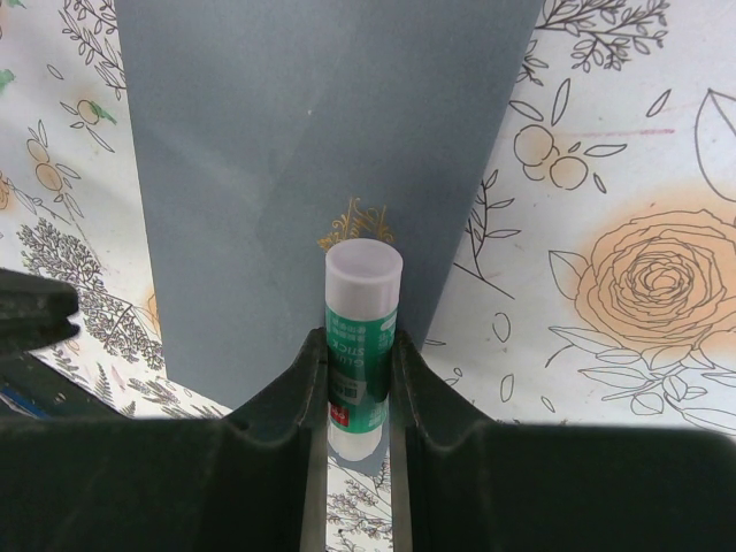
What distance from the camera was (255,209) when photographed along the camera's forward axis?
0.467 feet

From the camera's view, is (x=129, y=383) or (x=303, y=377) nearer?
(x=303, y=377)

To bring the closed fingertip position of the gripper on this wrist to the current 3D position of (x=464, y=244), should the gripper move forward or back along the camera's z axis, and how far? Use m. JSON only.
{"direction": "back", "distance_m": 0.024}

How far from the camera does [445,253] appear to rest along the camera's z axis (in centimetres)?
12.8

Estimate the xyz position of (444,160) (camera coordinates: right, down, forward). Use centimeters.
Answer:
(1.9, -3.1, 11.4)

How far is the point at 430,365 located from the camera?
15.4 cm

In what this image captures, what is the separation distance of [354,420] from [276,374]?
0.193 feet

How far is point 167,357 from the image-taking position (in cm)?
20.8

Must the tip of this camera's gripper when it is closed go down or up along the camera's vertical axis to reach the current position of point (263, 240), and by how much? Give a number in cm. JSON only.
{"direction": "up", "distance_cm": 3.2}

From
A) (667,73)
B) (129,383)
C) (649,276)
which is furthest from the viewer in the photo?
(129,383)

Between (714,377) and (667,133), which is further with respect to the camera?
(714,377)

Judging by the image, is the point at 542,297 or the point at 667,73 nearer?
the point at 667,73

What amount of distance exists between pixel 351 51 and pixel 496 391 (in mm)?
111

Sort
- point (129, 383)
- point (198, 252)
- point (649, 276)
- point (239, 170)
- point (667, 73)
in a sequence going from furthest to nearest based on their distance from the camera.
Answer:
point (129, 383), point (198, 252), point (239, 170), point (649, 276), point (667, 73)

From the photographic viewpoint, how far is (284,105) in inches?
4.73

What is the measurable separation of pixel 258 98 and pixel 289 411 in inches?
3.32

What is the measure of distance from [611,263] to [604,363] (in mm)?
33

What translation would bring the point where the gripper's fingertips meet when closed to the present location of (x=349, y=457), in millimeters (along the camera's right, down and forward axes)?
(-5, 40, 2)

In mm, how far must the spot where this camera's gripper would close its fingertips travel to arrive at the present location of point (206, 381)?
97

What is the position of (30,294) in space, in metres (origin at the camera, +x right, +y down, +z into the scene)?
(-0.063, 0.003, 0.083)

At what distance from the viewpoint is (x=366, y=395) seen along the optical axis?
130mm

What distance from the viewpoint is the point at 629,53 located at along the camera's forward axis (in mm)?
90

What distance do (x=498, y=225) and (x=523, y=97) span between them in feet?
0.106

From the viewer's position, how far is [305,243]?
142 millimetres

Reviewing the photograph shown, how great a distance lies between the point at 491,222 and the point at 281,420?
0.074 m

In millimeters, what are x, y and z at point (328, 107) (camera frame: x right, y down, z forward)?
(-10, -45, 117)

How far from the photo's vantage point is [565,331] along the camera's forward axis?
0.129 metres
